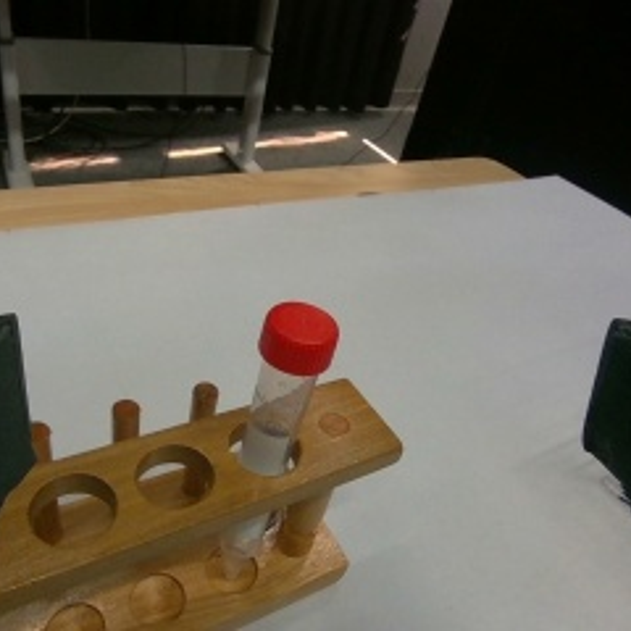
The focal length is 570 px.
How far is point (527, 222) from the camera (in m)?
0.550
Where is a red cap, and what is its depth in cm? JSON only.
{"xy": [301, 327], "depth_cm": 15.5}
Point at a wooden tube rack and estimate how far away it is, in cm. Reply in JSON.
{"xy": [95, 556], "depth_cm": 14.4}
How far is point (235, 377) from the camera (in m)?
0.324
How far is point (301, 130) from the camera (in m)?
2.365
